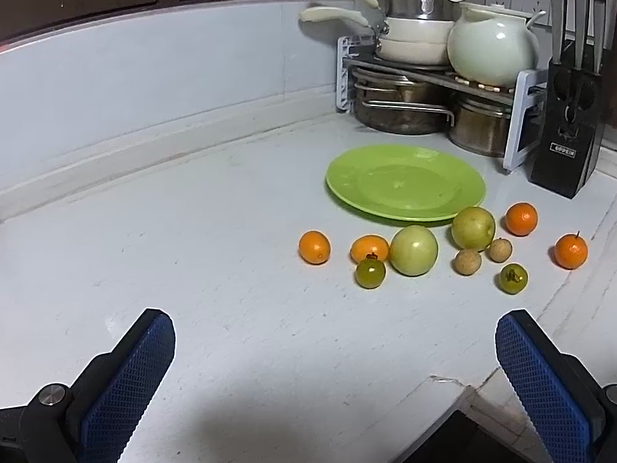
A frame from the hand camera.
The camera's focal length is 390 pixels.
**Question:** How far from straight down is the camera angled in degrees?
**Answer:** 55°

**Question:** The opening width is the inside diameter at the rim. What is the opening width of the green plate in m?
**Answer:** 0.195m

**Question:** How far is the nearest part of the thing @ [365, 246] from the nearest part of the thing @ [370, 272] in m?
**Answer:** 0.012m

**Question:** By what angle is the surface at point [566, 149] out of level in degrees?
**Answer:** 80°

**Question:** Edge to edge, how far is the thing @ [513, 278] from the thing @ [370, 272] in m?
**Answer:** 0.114m

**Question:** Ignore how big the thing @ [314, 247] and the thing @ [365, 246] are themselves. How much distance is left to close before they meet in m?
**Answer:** 0.022m

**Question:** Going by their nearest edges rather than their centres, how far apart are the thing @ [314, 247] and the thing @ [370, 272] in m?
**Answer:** 0.039m

